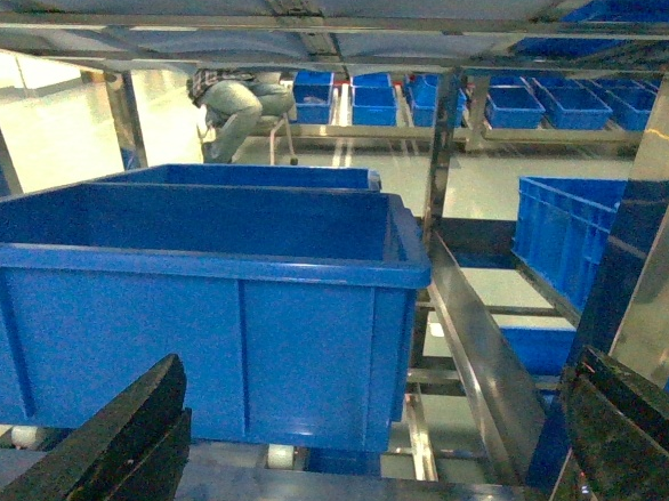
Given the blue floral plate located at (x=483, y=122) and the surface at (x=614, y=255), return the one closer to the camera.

no blue floral plate in this image

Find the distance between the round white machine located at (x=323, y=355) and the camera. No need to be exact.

not in this picture

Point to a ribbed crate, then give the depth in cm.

(x=192, y=314), 35 centimeters

